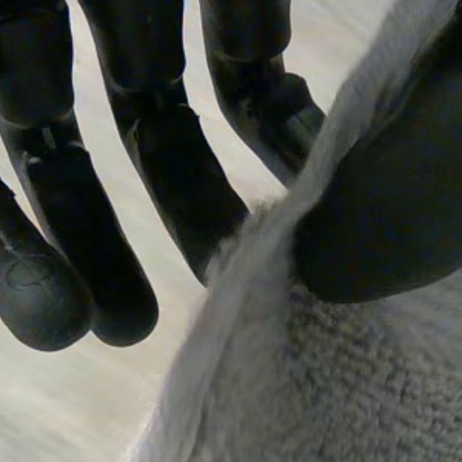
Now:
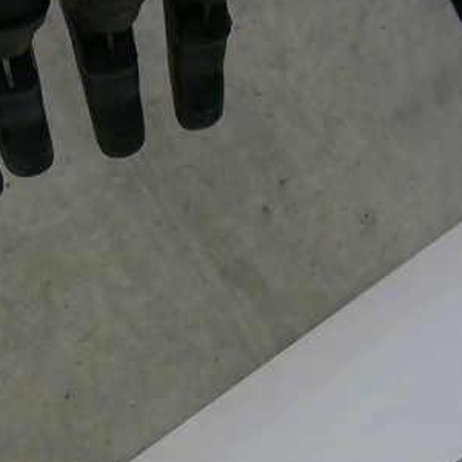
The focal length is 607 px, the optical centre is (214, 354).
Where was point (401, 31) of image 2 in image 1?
out of view
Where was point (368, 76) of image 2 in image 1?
out of view
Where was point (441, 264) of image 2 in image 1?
out of view
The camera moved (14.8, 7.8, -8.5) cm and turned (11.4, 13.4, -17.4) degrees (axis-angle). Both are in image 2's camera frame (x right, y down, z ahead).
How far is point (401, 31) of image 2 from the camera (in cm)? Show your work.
Same point in image 1: out of view, so can't triangulate
Depth by eye ≈ 75.3 cm
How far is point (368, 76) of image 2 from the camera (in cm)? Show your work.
Same point in image 1: out of view, so can't triangulate
Depth by eye ≈ 74.3 cm
